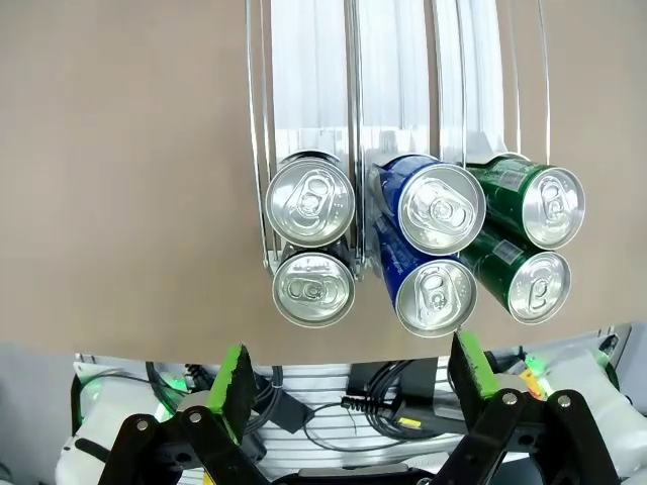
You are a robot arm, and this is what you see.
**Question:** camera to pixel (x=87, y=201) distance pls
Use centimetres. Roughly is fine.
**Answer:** roughly 33 centimetres

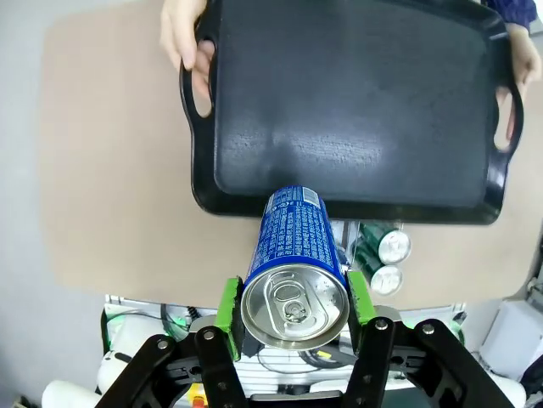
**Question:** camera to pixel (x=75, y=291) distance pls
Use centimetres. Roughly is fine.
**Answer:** roughly 162 centimetres

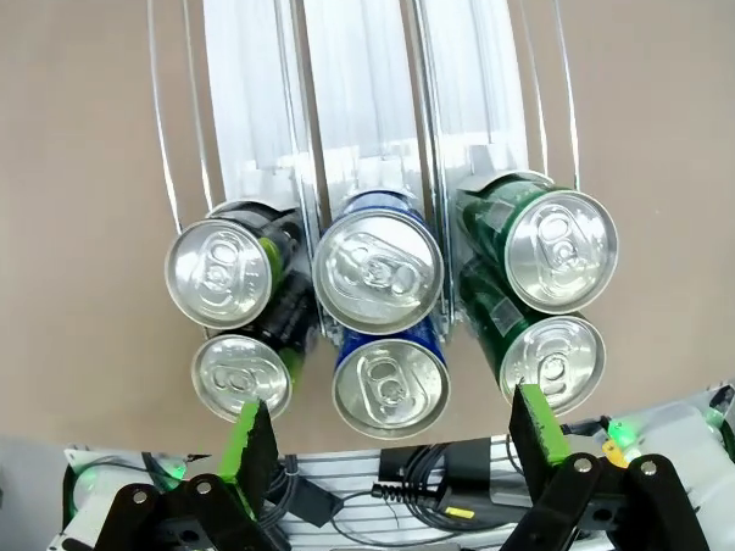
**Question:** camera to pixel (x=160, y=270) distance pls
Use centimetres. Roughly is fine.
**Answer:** roughly 32 centimetres

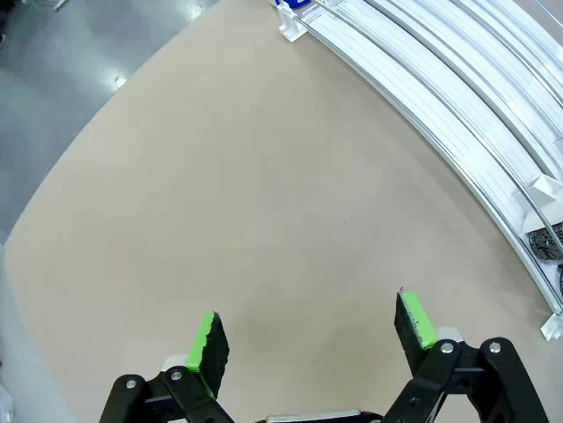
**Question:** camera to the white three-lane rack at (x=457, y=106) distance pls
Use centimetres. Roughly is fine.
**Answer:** roughly 23 centimetres

